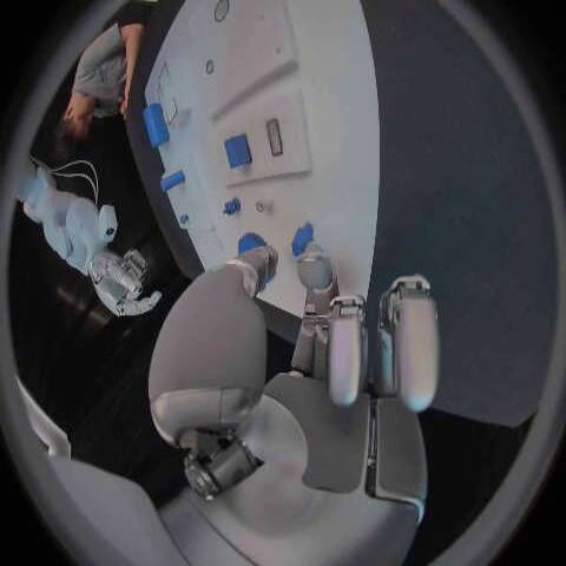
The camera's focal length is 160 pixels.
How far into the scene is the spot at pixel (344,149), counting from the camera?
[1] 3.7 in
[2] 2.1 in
1
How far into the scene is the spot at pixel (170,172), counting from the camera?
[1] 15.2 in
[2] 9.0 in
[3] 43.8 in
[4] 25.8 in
2
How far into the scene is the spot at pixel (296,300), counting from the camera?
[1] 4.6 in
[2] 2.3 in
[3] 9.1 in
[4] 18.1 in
3
